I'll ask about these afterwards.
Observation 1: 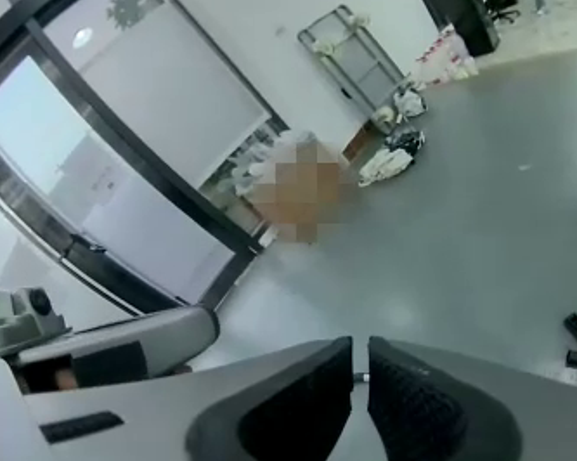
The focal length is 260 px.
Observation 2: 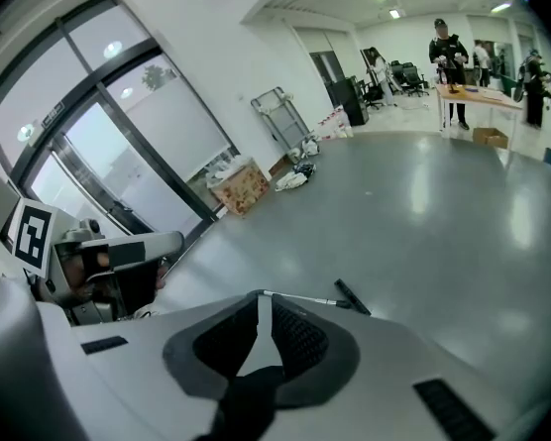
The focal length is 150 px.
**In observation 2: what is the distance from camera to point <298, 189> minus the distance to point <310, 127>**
Around -0.71 meters.

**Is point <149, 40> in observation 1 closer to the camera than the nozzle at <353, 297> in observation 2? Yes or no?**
No.

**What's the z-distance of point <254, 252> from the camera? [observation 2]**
Around 1.25 meters.

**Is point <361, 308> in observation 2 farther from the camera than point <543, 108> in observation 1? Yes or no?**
No.

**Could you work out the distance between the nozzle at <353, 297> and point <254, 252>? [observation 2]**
Around 0.83 meters.

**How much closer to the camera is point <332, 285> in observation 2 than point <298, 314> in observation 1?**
0.71 meters.

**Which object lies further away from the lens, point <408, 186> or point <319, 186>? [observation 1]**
Point <319, 186>.

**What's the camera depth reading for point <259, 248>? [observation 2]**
Around 1.25 meters.

